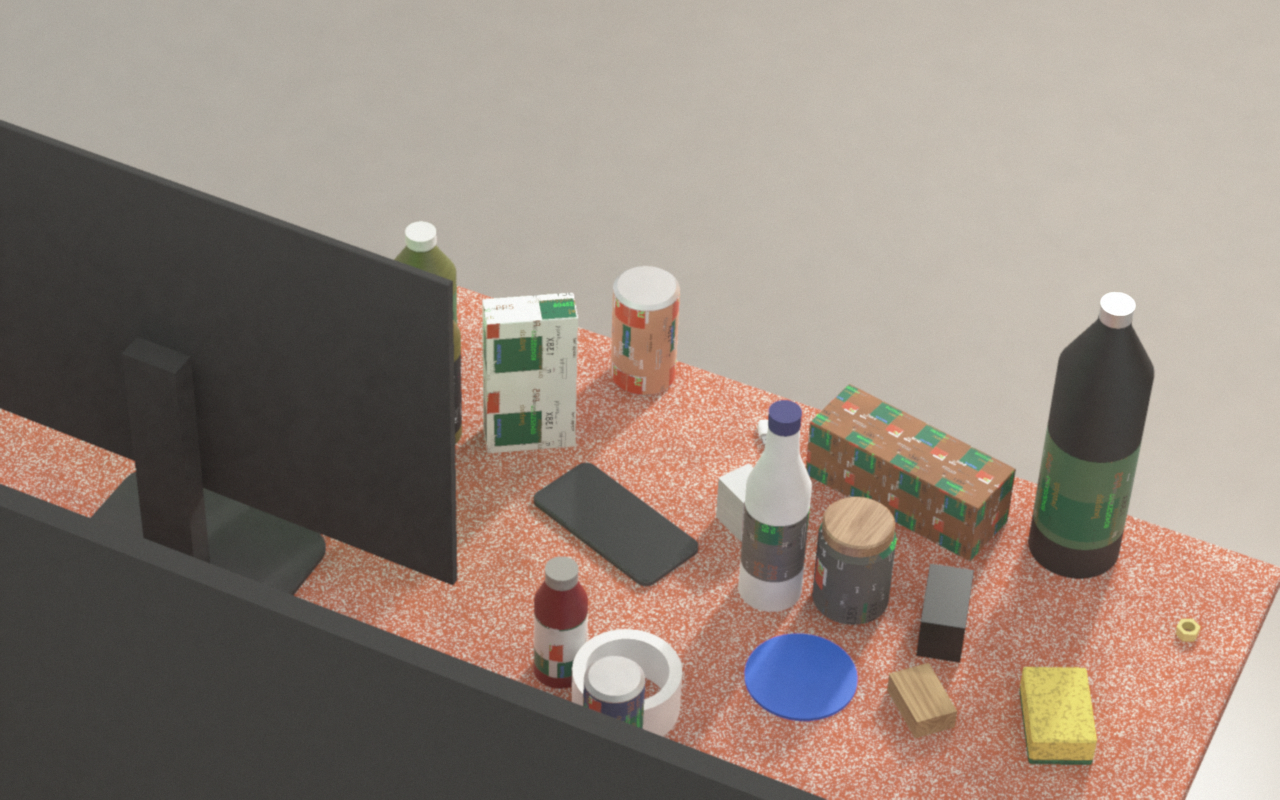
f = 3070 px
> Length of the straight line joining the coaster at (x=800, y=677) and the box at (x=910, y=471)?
0.24 m.
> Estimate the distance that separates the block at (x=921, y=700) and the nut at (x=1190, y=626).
0.29 m.
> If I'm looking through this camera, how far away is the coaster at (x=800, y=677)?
2.82 m.
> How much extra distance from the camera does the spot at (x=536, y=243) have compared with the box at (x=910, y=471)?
1.29 m.
